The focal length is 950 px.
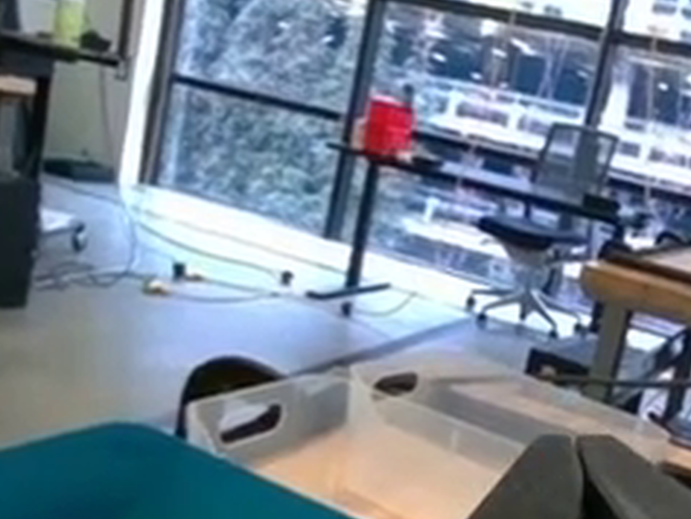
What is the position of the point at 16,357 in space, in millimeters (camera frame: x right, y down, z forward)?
(-1063, 327, 3294)

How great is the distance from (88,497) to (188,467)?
5.1 centimetres

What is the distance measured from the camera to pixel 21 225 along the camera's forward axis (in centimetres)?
384.4

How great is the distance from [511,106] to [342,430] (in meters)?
4.08

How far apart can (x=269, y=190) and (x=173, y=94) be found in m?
0.84

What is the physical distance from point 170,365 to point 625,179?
7.223ft

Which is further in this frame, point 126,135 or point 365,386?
point 126,135

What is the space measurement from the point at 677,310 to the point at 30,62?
334.9 cm

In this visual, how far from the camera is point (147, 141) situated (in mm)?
5653

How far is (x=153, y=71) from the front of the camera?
5.57 metres

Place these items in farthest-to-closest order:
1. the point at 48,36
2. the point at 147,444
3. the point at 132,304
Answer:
the point at 48,36 > the point at 132,304 > the point at 147,444

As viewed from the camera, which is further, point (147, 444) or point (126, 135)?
point (126, 135)

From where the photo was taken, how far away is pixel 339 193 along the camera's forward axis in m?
5.07

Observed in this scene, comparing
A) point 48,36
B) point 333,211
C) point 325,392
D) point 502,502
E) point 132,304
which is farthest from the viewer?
point 333,211

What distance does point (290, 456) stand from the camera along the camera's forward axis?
61.8 cm

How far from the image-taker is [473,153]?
15.362ft

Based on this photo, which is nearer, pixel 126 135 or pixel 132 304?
pixel 132 304

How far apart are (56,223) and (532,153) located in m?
2.30

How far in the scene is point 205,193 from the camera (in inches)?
217.04

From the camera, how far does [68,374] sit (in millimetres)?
3220

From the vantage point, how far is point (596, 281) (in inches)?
80.07

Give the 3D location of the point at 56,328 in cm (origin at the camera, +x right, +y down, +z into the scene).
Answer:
(-104.3, 25.9, 368.0)

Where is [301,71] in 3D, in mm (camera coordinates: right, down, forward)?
(-211, -992, 5169)
